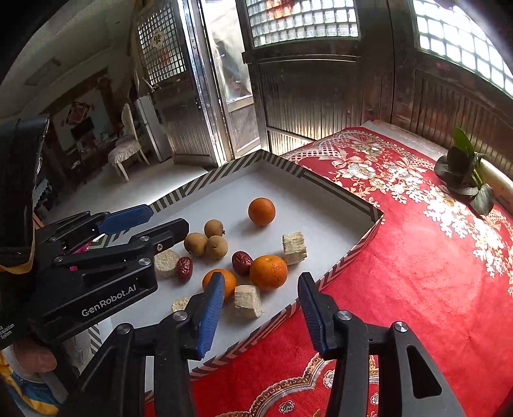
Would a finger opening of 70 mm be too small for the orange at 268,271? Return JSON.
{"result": false}
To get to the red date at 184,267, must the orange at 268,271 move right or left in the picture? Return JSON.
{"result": "left"}
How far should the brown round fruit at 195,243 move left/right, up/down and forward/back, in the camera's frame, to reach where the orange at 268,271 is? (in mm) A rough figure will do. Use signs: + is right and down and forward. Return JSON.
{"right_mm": 78, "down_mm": 20, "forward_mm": -43}
